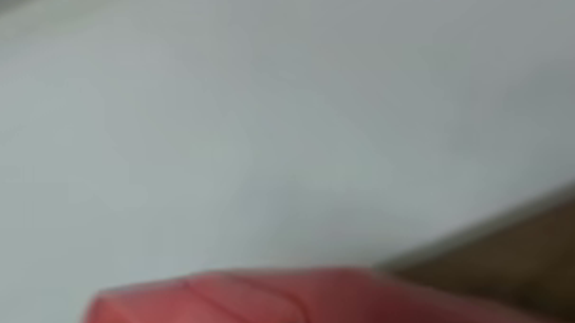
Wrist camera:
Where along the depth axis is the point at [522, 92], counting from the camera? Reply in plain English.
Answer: From the viewpoint of this photo, the point at [522, 92] is 523 mm away.
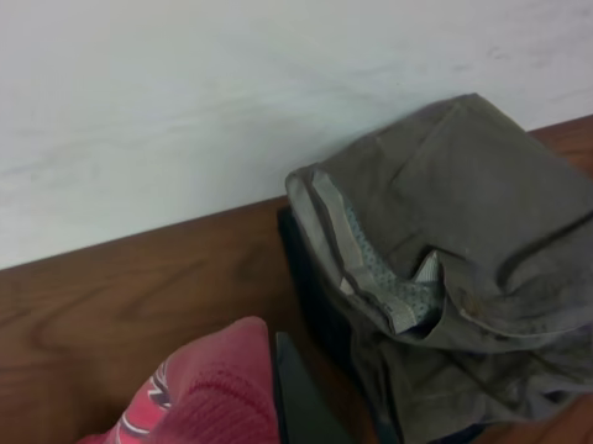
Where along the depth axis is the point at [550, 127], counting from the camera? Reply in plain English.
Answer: From the viewpoint of this photo, the point at [550, 127] is 556 mm away.
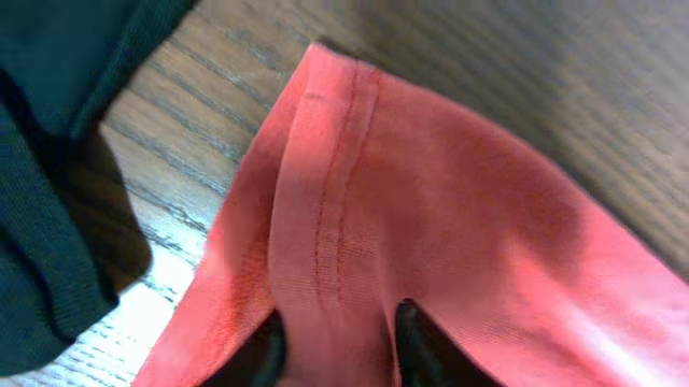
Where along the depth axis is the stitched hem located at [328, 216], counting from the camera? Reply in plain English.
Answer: From the viewpoint of this photo, the stitched hem located at [328, 216] is 103 mm away.
